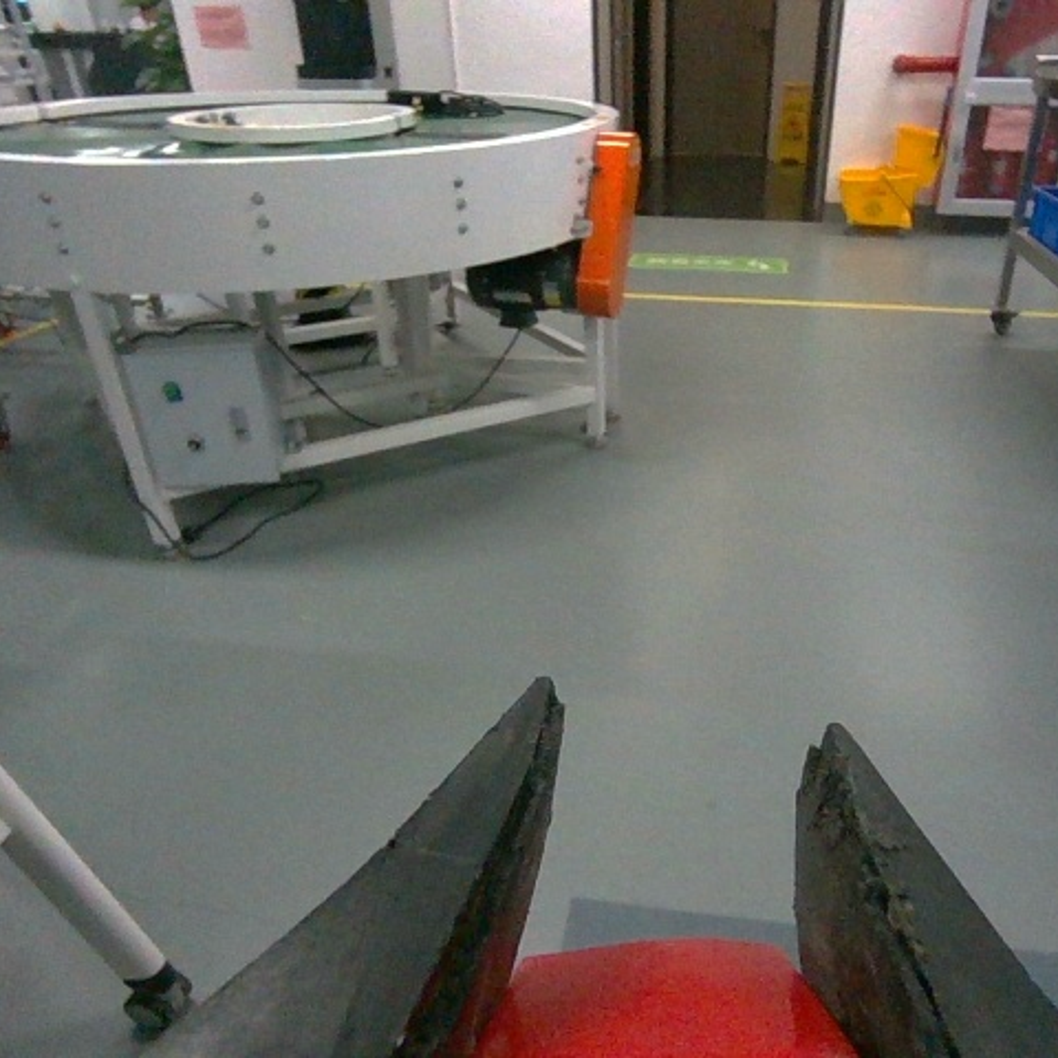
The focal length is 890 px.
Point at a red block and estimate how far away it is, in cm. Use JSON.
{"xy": [655, 1003], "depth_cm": 7.3}
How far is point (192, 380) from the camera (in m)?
1.775
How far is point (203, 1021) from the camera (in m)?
0.060
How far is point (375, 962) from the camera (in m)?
0.064
